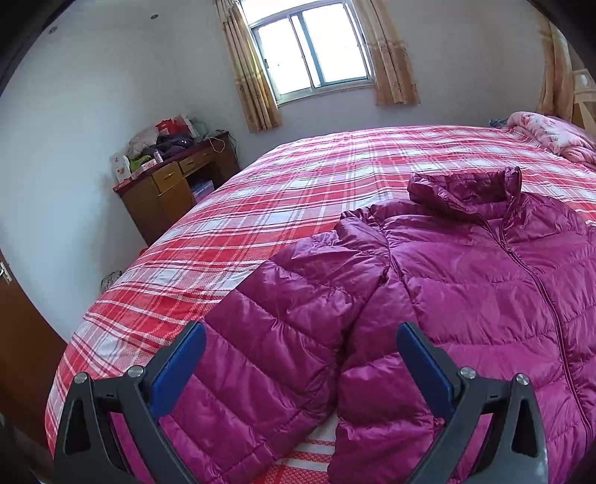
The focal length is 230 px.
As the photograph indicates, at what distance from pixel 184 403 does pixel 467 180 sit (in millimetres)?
468

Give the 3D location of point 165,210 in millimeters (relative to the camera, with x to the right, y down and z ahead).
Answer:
(-998, -330, 1465)

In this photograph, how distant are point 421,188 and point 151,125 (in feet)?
8.285

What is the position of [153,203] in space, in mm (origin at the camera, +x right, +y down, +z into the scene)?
(-1112, -397, 1448)

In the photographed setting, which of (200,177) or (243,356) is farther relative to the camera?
(200,177)

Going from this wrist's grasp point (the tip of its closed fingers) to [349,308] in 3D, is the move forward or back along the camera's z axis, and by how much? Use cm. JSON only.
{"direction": "forward", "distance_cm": 4.3}

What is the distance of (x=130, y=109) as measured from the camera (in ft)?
4.626

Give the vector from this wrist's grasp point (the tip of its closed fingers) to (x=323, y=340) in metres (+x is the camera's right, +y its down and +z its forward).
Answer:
(0.017, 0.029, 0.033)

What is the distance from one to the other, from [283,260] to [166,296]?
20.7cm

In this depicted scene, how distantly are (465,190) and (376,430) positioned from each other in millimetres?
353

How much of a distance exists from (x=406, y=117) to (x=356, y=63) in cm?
68.4

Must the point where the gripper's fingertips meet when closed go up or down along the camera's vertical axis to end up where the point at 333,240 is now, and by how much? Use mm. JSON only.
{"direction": "up", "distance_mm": 52}

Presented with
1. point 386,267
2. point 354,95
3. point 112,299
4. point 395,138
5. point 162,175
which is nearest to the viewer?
point 386,267

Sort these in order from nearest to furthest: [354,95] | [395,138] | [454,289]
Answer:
[454,289], [395,138], [354,95]

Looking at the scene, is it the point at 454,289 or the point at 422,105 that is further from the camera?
the point at 422,105

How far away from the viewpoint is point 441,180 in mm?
300

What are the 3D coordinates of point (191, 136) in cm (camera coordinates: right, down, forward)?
(-108.1, -118.0, 186.2)

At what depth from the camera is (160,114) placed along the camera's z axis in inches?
69.15

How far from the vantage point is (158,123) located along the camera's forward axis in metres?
1.713

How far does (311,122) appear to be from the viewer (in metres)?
1.884

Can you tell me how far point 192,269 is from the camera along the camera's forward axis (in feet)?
1.157

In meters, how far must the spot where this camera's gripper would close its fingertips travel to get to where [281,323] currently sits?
0.060

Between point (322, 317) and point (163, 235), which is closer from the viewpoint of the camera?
point (322, 317)

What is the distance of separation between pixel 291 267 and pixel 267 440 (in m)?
0.161

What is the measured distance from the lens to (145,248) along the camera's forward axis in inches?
70.32

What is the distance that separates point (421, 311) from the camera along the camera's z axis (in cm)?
14.3

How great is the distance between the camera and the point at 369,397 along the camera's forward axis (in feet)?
0.390
